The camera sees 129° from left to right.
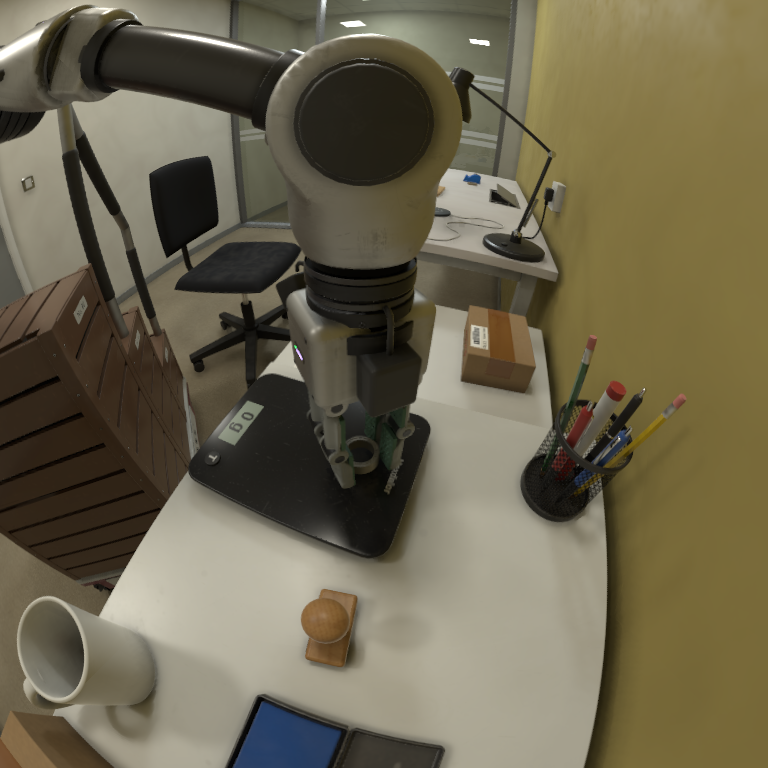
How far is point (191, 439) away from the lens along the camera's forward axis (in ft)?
3.36

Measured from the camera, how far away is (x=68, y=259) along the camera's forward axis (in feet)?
4.75

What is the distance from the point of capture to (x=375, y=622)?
22.8cm

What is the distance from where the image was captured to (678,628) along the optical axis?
135mm

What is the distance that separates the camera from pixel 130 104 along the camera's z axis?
52.95 inches

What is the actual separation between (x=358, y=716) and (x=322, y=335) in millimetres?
273

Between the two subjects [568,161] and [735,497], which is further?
[568,161]

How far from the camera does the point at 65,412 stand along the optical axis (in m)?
0.37

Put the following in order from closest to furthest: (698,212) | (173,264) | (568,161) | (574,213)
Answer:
(698,212), (574,213), (568,161), (173,264)

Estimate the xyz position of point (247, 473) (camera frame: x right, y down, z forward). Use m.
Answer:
(-0.132, 0.087, 0.304)

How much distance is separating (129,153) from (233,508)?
2787mm

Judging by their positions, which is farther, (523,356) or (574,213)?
(574,213)

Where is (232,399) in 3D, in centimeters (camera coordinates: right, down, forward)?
(-65.9, 6.7, 138.1)

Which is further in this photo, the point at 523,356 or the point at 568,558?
the point at 523,356

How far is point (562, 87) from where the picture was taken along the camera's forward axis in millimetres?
750

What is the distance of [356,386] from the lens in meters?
0.20

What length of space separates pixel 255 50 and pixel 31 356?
0.47 meters

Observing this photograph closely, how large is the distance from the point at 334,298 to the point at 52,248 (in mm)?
2499

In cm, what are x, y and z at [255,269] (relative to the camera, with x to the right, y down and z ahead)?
(-49.9, -44.5, 120.7)

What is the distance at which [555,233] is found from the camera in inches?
32.66

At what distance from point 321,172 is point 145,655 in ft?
1.15

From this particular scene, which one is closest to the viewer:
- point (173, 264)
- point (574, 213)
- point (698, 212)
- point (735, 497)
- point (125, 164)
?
point (735, 497)

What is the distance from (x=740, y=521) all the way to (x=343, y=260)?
295mm
